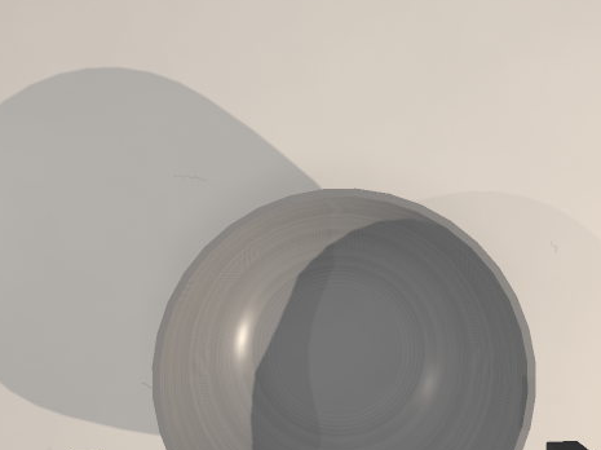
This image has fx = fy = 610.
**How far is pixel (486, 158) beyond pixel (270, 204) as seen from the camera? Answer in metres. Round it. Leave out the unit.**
0.05

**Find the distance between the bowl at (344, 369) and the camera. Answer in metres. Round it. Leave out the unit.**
0.28

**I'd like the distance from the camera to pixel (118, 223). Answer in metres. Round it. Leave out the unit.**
0.28

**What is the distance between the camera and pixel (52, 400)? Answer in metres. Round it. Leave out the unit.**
0.28

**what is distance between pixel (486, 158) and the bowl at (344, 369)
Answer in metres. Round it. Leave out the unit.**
0.12

